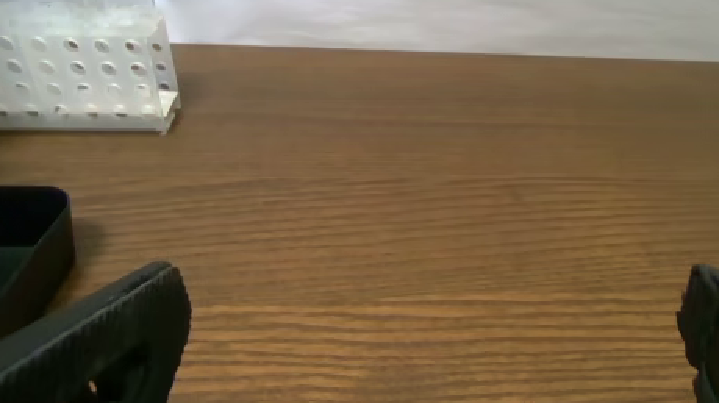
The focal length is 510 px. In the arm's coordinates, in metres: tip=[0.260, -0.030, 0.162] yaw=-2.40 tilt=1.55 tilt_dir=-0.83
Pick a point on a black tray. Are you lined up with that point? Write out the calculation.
Black tray: at (2, 225)
Spot straight below the gripper: below the image
Gap right in the image: about -0.251 m
Gap up in the image: about 0.162 m
Image right, in the arm's axes = (cos(yaw), sin(yaw)) = (cos(-2.40), sin(-2.40)) = (-0.737, -0.675)
Image up, in the arm's axes = (-sin(yaw), cos(yaw)) = (0.675, -0.737)
Move = gap right * image right + gap up * image up = -0.251 * (-0.737, -0.675) + 0.162 * (0.675, -0.737) = (0.294, 0.050) m
Target = tip + move = (0.260, -0.030) + (0.294, 0.050) = (0.554, 0.020) m
Distance to move = sqrt(0.294^2 + 0.050^2) = 0.298 m
Lined up (within 0.02 m)? 0.298 >= 0.02, so no
